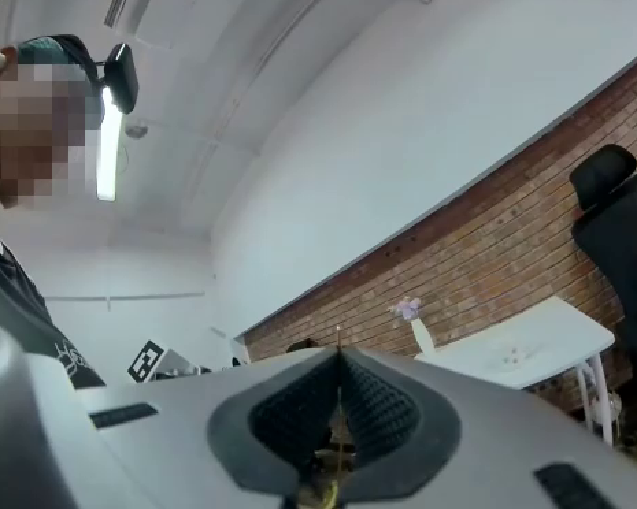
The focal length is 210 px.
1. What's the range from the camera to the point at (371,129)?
~119.6 cm
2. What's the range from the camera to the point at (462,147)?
~82.4 cm
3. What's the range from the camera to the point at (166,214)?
~261.6 cm
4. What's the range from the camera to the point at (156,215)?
~257.3 cm
